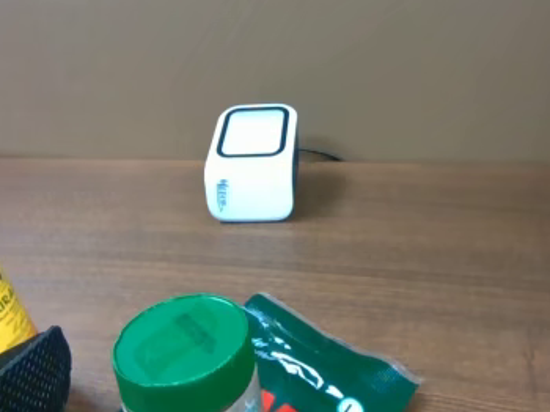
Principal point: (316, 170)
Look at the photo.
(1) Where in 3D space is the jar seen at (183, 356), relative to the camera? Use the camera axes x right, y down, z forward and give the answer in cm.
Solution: (-6.0, 8.4, 23.1)
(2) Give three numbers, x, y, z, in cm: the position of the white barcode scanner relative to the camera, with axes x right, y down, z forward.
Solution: (-6.5, -2.1, 52.4)
